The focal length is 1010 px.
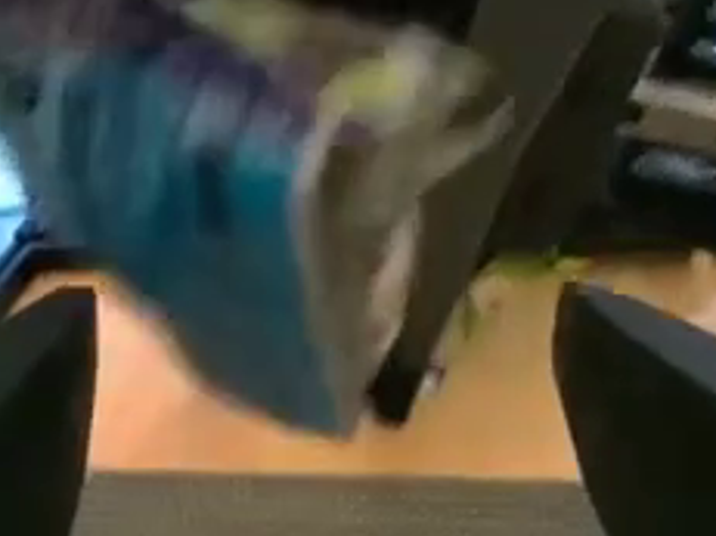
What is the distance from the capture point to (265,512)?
17.83 inches

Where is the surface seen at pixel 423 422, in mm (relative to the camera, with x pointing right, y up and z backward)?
(29, -73, -497)

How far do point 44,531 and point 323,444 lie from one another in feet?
1.33

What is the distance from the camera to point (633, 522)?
104mm

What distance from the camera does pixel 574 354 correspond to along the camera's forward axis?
0.12 metres

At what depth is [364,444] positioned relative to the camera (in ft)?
1.60

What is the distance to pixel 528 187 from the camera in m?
0.17

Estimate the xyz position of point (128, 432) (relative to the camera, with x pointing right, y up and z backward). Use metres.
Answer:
(-0.117, -0.083, -0.508)

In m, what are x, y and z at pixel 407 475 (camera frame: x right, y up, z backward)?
(0.020, -0.092, -0.465)

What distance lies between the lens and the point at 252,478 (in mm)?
471

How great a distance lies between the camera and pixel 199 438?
1.636ft

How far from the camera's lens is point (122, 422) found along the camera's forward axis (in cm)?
51.6

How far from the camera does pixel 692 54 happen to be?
0.649 ft
